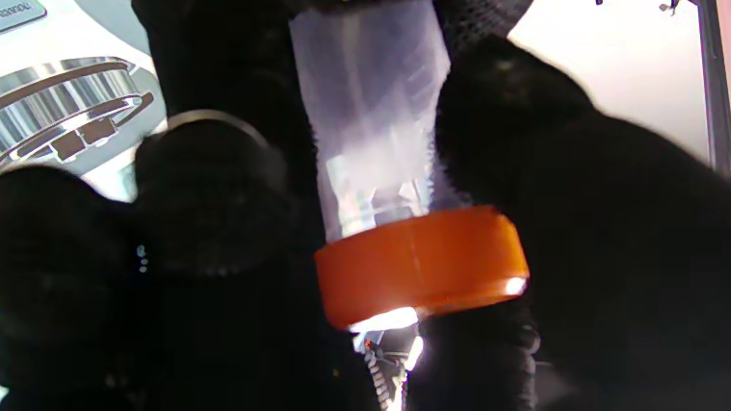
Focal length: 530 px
- greater camera distance (the point at (639, 11), the point at (437, 257)): the point at (639, 11)
- greater camera distance (the point at (645, 79), the point at (105, 150)): the point at (645, 79)
- the point at (639, 11) to the point at (560, 37) dist: 0.48 m
- sensor-to-point at (589, 49) distance: 3.69 m
- measured distance the point at (105, 150) to the point at (579, 30): 3.60 m
- the point at (579, 30) distance from viewpoint: 3.65 m
- distance camera to the point at (560, 37): 3.72 m
